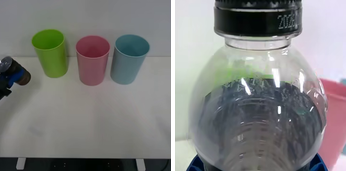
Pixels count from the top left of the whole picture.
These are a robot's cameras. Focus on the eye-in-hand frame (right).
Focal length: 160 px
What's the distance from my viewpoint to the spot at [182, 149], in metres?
Approximately 0.396 m.
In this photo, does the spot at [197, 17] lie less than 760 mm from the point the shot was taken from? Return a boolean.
true
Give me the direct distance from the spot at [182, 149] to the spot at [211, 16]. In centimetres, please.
The distance is about 33.3 cm.
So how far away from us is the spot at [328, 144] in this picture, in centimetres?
Somewhere near 37.4 cm.
